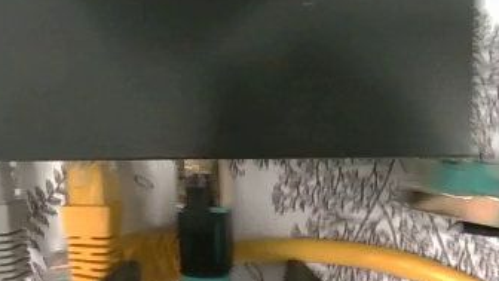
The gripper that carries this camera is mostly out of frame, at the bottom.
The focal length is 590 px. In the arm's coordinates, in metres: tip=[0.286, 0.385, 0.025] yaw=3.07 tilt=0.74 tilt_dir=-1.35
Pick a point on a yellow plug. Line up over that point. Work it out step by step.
Yellow plug: pixel (92, 188)
Where the gripper would land: (211, 276)
Offset right in the picture ~ -0.028 m
Offset up in the picture ~ 0.023 m
Picture right, in the arm's axes = (cos(yaw), sin(yaw)) = (cos(3.07), sin(3.07)) = (-0.997, 0.072)
Picture up, in the arm's axes = (-sin(yaw), cos(yaw)) = (-0.072, -0.997)
Move = offset right * picture right + offset up * picture up = -0.028 * (-0.997, 0.072) + 0.023 * (-0.072, -0.997) = (0.026, -0.025) m
Target = tip + move = (0.286, 0.385) + (0.026, -0.025) = (0.312, 0.360) m
Distance to move = sqrt(0.026**2 + (-0.025)**2) = 0.036 m
Lined up before the move (within 0.02 m)? 0.036 >= 0.02, so no
